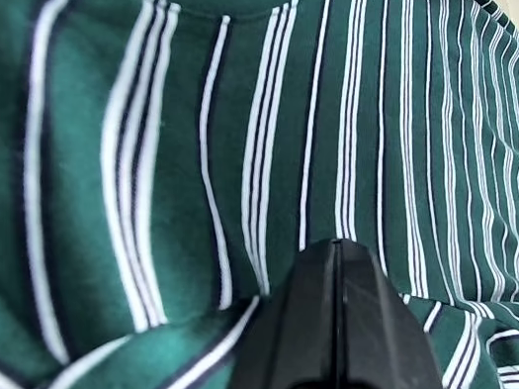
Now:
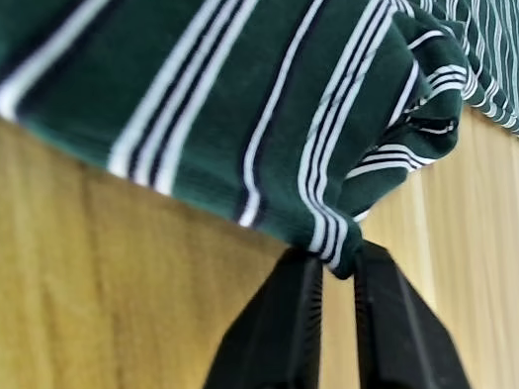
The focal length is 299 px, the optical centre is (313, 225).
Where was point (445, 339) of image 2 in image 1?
on the gripper
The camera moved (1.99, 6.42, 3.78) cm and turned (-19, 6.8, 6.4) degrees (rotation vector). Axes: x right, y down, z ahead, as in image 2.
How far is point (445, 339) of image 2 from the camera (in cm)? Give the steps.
In image 1: it moves with the camera, so can't triangulate
Depth by eye ≈ 6.3 cm
